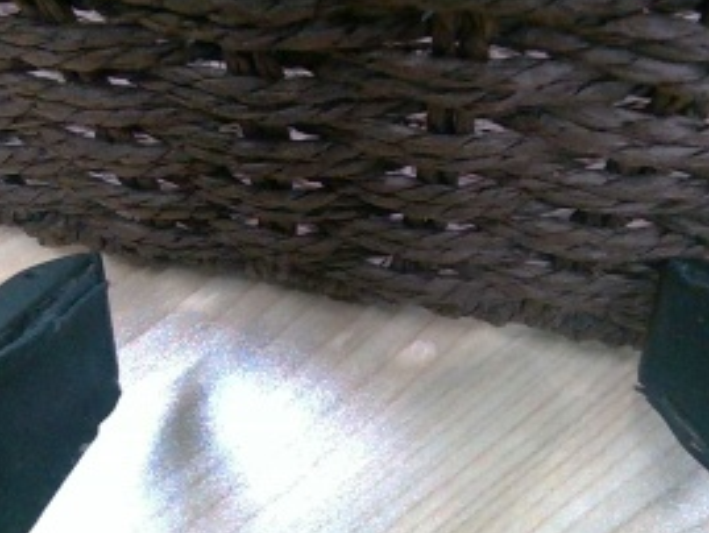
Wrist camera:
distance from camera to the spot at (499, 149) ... 8 cm.
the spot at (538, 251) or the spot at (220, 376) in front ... The spot at (538, 251).
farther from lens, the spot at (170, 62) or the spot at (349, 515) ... The spot at (349, 515).
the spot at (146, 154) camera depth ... 9 cm.
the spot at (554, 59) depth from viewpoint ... 7 cm.
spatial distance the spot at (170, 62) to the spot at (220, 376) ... 7 cm.
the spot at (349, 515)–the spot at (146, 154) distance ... 7 cm.
